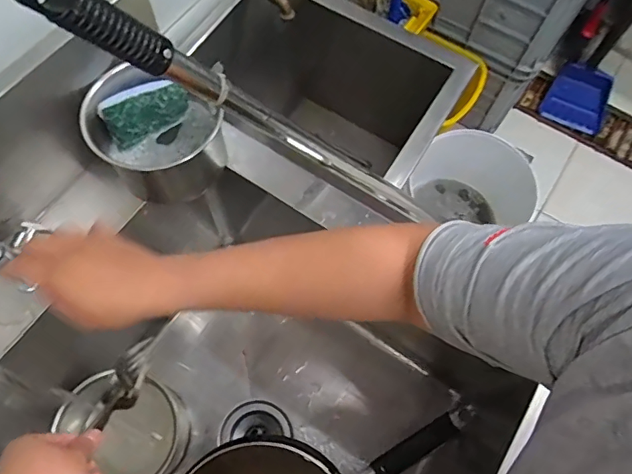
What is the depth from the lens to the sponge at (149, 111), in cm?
60.3
